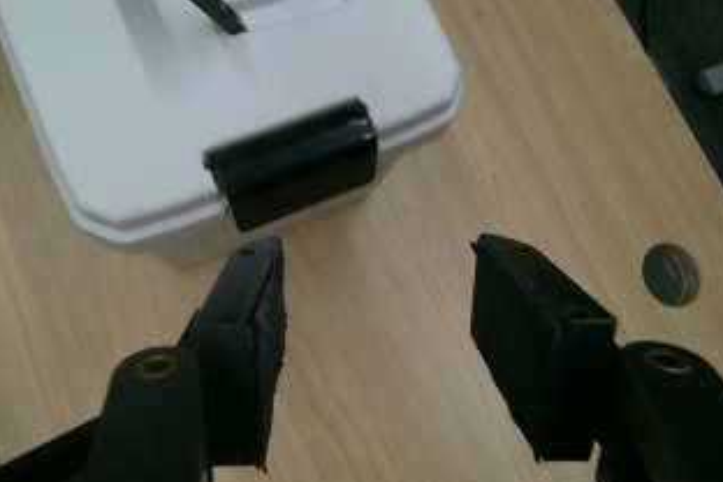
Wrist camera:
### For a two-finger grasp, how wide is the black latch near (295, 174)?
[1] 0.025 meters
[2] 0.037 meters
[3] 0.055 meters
2

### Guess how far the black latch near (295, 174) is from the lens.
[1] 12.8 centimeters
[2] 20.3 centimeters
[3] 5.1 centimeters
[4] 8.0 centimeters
2

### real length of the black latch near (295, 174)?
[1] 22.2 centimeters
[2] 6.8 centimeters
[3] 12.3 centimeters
2

